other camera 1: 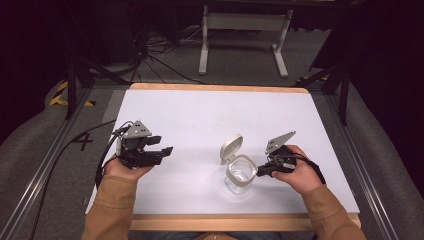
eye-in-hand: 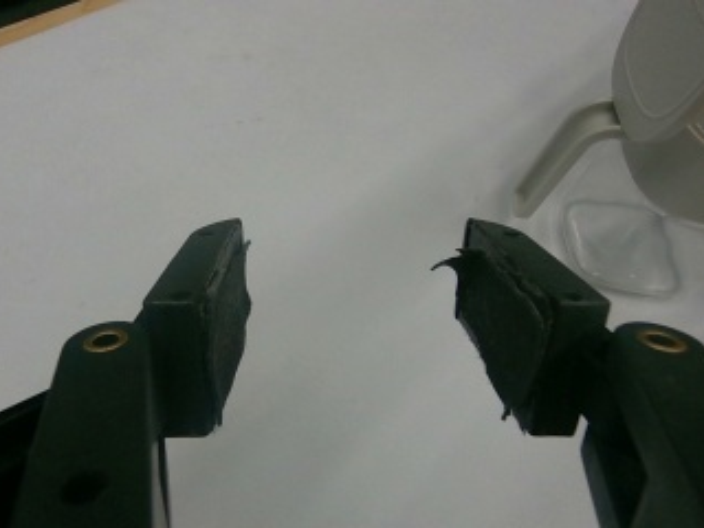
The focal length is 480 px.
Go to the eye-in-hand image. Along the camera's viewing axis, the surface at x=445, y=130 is 0.346 m out.
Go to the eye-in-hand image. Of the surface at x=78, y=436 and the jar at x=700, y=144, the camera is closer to the surface at x=78, y=436.
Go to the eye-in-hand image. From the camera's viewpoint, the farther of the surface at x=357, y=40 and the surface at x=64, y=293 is the surface at x=357, y=40.
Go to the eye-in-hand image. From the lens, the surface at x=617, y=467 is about 0.072 m away.
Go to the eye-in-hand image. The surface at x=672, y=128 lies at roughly 0.207 m from the camera.
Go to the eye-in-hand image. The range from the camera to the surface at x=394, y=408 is 0.230 m.
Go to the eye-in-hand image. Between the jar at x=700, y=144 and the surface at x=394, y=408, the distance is 0.168 m.
